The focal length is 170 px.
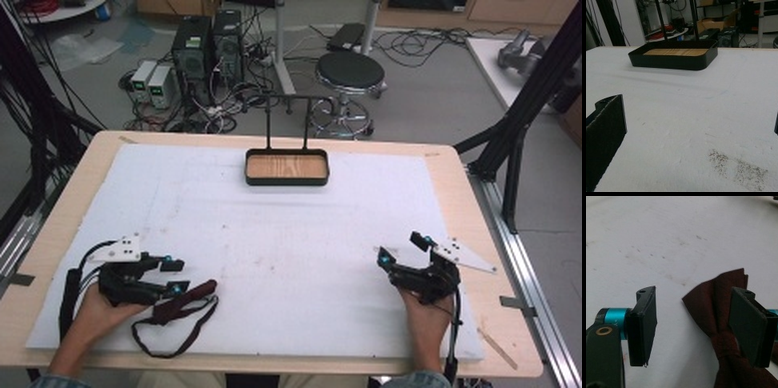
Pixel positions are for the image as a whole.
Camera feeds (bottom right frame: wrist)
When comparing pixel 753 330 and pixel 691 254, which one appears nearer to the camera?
pixel 753 330

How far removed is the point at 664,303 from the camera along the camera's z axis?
0.16 metres

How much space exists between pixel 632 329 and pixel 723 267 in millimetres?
167

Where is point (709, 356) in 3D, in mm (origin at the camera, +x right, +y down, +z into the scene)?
(21, 50, 136)

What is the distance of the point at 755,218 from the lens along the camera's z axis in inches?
13.53

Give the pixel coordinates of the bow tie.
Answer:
[724,319]

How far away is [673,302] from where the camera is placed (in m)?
0.16

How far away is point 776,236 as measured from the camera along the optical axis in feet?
1.01

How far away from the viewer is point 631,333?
0.07 metres

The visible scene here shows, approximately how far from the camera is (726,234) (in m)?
0.27

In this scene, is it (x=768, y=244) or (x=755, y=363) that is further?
(x=768, y=244)

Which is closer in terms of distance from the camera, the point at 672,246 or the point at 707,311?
the point at 707,311

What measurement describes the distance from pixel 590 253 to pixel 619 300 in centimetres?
7.3

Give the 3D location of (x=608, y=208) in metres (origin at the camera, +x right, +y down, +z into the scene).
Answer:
(-0.111, -0.125, 0.254)

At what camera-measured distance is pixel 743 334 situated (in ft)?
0.28

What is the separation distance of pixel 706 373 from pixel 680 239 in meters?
0.17

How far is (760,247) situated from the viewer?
0.27 m

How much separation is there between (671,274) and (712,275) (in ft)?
0.16
